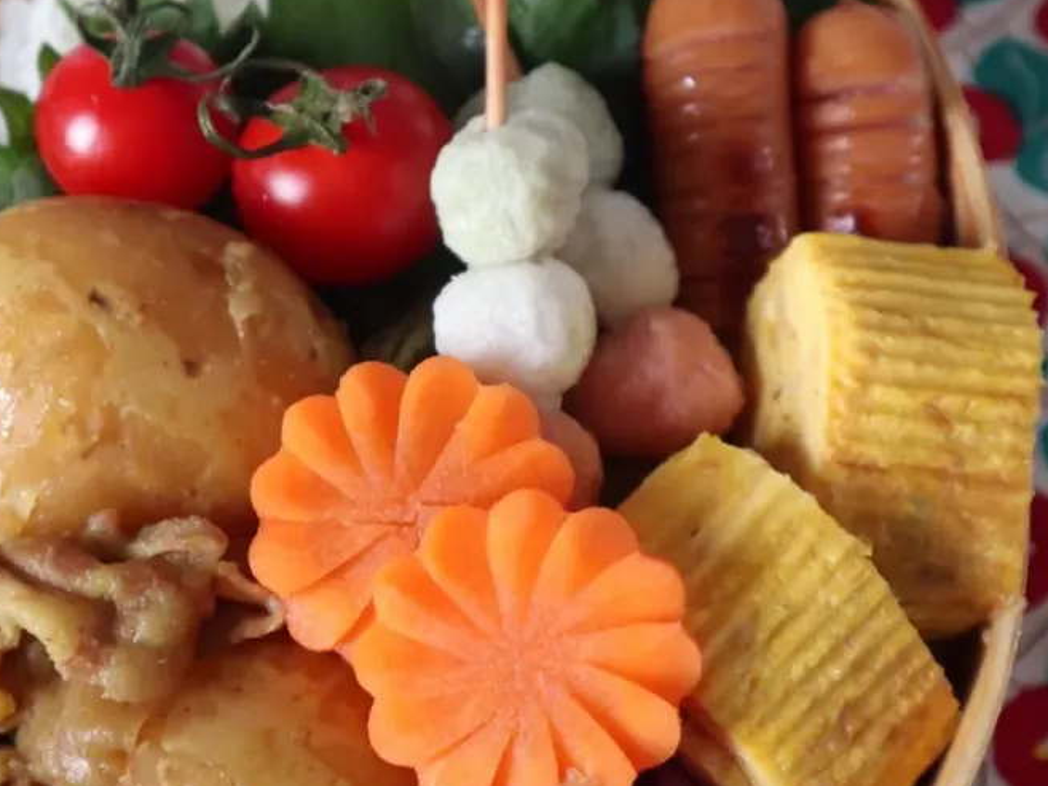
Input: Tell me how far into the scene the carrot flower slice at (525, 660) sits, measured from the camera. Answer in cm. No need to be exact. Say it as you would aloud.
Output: Thirty-one centimetres.
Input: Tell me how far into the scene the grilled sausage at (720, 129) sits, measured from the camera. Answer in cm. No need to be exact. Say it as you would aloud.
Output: Thirty-five centimetres.
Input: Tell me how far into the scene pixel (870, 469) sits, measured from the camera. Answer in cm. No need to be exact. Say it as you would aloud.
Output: Thirty-two centimetres.
